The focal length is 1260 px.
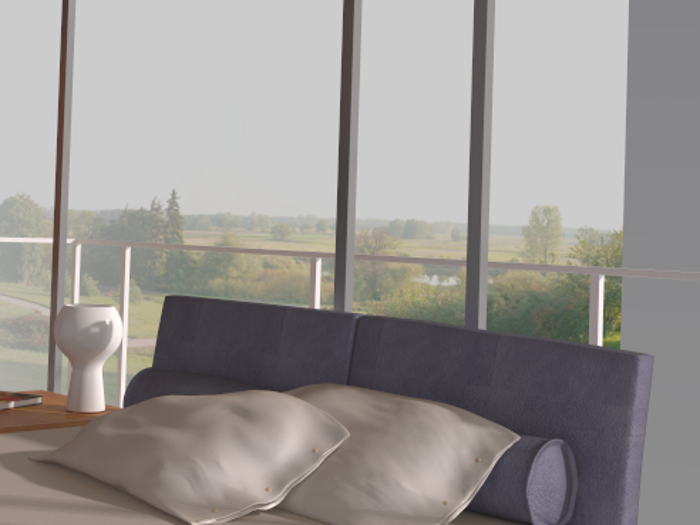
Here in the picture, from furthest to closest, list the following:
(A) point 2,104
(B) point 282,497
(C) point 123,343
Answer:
1. (A) point 2,104
2. (C) point 123,343
3. (B) point 282,497

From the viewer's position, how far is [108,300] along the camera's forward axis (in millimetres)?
22591

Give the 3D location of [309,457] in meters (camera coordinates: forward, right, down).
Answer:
(2.80, -0.09, 0.43)

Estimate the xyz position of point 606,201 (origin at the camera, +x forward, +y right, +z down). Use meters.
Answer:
(23.48, 4.69, -1.13)

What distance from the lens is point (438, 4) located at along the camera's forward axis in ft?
75.6

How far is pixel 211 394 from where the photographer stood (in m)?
3.41

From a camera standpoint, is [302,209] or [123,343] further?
[302,209]

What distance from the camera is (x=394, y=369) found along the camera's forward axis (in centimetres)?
321

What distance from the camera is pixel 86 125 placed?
73.7 ft

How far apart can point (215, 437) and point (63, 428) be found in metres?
1.03

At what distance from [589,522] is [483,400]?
38 cm

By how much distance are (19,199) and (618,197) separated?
1091cm

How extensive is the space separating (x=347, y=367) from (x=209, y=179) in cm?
1963

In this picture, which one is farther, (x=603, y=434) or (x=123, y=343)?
(x=123, y=343)

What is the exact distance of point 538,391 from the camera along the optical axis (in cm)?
291

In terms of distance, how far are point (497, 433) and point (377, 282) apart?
20.3 metres

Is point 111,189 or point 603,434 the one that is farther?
point 111,189

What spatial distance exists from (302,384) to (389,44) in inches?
789

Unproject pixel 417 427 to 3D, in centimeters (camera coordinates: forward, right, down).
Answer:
(280, 15, 36)

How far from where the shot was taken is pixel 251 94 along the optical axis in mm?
22742

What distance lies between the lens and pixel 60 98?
518 cm

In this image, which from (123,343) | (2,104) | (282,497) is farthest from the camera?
(2,104)

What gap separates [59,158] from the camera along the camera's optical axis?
518 cm
